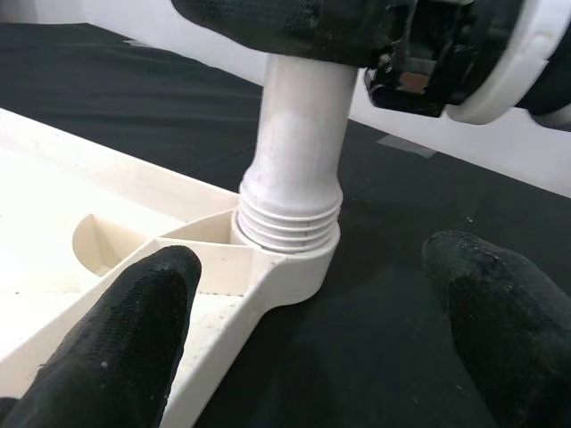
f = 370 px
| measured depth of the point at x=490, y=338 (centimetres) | 7.2 |
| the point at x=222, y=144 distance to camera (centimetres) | 39.6 |
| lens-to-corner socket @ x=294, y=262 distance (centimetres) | 19.5 |
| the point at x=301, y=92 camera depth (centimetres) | 14.6 |
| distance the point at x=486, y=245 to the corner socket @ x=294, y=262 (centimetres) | 12.0 |
